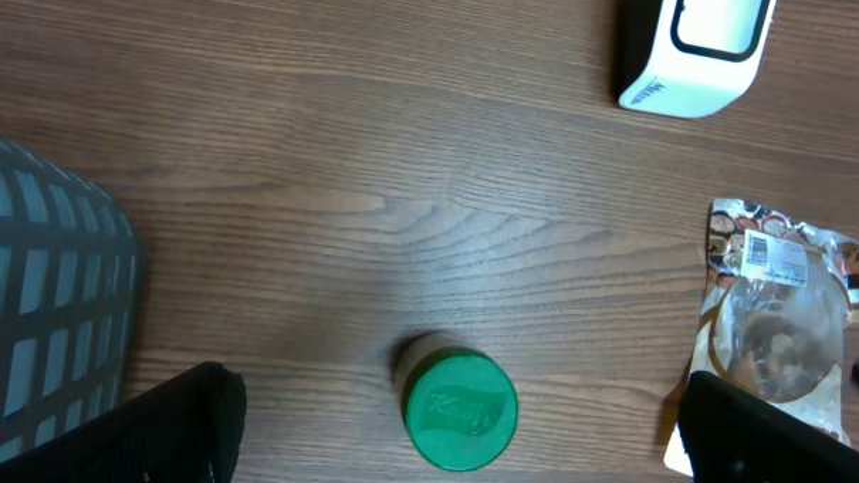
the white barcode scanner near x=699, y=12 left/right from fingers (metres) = right by 0.17
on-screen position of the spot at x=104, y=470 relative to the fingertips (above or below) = below
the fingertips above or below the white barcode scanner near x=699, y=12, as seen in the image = below
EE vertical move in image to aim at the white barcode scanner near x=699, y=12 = up
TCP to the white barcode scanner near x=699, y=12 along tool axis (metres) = 0.29
